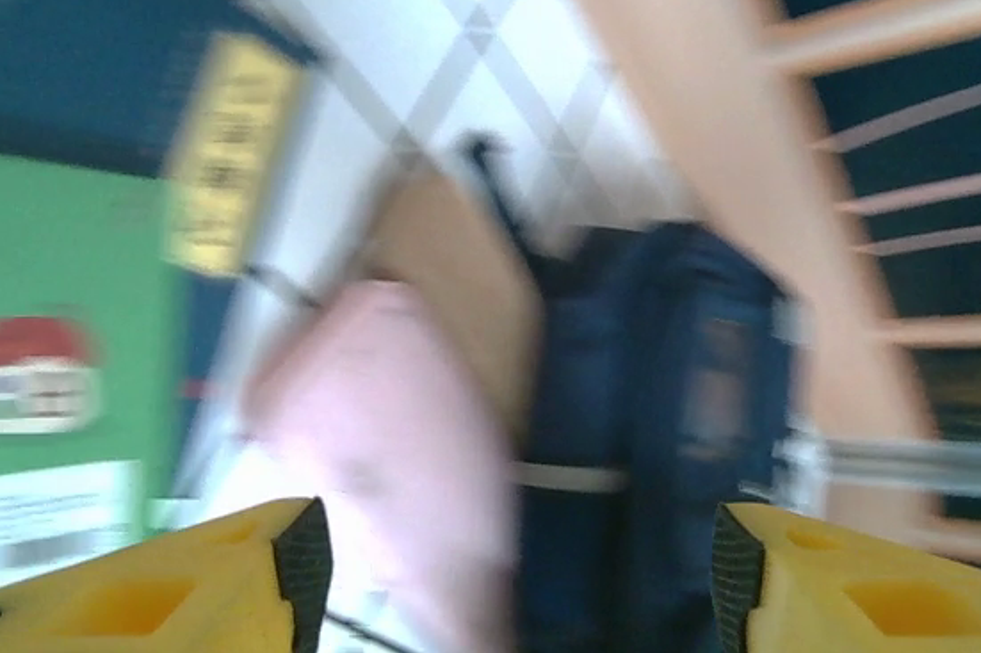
I need to know which of the bag at 661,399 and the green book is closer to the gripper fingertips.
A: the green book B: the bag
Answer:
A
